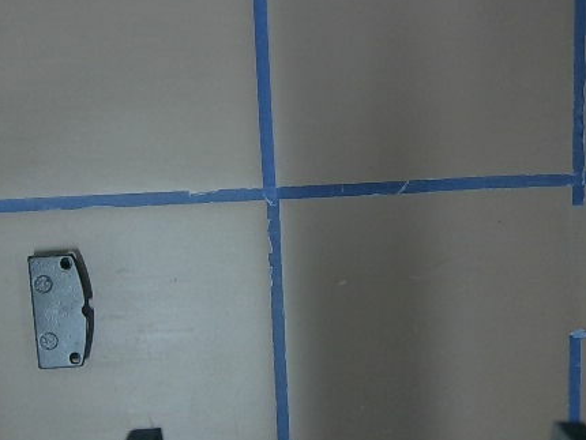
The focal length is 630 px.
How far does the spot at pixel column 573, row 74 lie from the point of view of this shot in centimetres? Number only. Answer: 48.4
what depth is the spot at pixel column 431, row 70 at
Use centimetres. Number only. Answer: 48.1
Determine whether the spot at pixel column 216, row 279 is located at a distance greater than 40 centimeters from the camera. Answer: Yes
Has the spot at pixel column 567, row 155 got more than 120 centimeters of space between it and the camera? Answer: No
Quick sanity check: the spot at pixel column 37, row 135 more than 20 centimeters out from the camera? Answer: Yes
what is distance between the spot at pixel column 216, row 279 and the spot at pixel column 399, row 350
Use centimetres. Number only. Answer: 15.8
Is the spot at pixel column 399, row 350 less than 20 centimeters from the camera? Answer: No
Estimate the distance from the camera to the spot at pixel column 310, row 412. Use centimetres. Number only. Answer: 51.4
